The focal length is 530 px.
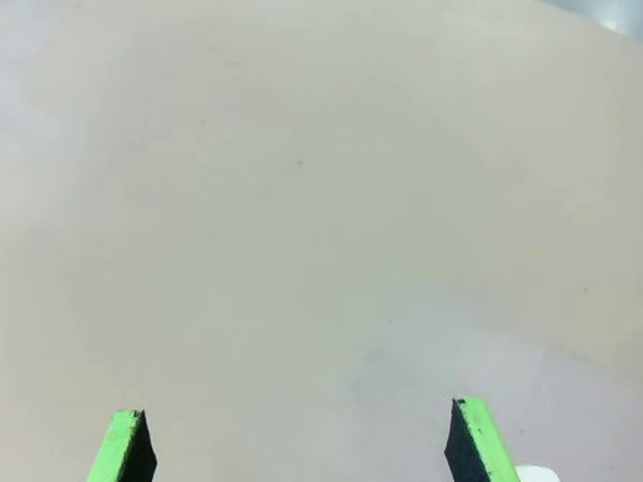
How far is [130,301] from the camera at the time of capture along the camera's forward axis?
0.942 feet

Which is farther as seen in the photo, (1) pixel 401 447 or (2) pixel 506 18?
(2) pixel 506 18

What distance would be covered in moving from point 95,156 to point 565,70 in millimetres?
326

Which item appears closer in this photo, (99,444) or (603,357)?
(603,357)

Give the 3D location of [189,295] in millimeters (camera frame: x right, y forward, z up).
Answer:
(-70, 279, -29)

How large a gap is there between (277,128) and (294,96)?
0.029m

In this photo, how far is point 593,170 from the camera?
25.5 cm

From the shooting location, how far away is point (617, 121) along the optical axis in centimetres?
26.7

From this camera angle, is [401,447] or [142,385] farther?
[142,385]

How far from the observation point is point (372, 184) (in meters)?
0.286

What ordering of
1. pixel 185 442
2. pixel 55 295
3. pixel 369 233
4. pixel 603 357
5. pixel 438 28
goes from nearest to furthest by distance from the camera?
pixel 603 357
pixel 185 442
pixel 369 233
pixel 55 295
pixel 438 28

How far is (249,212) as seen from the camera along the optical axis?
297 millimetres

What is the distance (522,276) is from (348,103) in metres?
0.152

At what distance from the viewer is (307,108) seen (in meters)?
0.331

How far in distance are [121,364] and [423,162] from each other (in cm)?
19.4

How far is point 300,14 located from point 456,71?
14.5 centimetres

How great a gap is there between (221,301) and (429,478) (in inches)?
5.33

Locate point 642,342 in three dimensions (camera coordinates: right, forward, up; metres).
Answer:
(0.141, 0.203, -0.041)

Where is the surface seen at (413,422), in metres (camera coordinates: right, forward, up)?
(0.040, 0.214, -0.075)

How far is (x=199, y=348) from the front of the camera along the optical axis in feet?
0.849

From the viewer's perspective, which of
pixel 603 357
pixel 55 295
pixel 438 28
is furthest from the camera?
pixel 438 28

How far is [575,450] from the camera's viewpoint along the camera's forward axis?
0.188 meters

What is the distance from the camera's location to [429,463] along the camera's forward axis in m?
0.202
